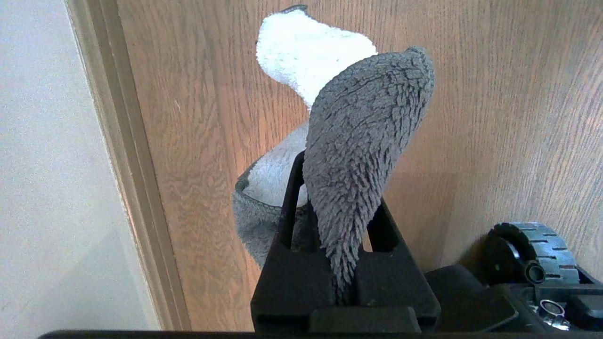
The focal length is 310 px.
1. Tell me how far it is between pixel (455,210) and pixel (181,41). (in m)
0.498
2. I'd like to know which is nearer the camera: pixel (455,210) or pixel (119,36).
pixel (119,36)
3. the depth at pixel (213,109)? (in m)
0.452
